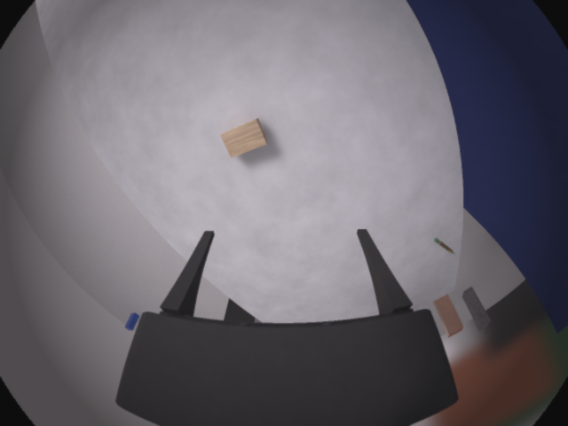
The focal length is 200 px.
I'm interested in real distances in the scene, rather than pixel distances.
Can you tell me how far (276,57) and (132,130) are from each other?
0.22 meters

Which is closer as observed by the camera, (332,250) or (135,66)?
(135,66)

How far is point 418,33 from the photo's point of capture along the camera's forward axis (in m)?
0.14

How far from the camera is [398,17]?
5.27 inches

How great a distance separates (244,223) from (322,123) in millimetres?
179

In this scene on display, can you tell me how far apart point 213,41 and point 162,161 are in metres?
0.18

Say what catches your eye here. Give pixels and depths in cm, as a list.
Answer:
- pencil (443, 245): 30.8 cm
- block (244, 138): 21.9 cm

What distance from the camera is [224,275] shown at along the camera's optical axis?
0.37m

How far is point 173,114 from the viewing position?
0.21 metres

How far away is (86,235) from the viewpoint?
57.74 inches

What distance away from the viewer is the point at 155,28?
0.15 m

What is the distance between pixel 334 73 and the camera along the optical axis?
0.19 meters

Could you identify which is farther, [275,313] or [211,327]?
[275,313]

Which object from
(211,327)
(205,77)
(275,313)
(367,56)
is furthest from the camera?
(275,313)

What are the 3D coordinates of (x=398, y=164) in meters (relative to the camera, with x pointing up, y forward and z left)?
(0.066, 0.241, -0.156)

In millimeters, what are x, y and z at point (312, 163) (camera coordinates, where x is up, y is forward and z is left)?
(62, 249, -36)

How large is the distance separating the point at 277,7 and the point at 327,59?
0.289 feet

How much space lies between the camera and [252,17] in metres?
0.15
